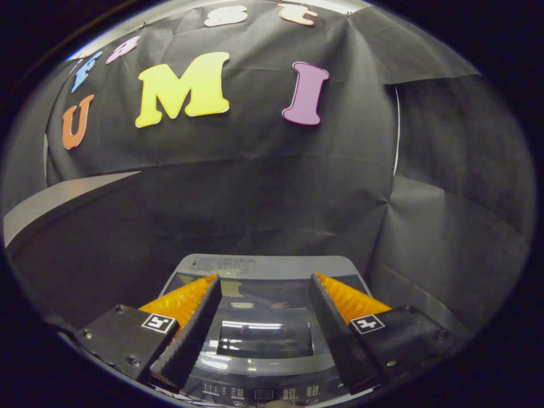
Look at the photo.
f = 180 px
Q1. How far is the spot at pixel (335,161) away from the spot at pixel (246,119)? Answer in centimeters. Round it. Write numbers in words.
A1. Thirty-seven centimetres.

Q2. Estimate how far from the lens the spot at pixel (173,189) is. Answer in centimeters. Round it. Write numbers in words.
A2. Sixty-three centimetres.

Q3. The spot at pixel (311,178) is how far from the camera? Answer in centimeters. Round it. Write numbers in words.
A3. Seventy-one centimetres.

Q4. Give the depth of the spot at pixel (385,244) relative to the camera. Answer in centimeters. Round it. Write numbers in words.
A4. Fifty-nine centimetres.

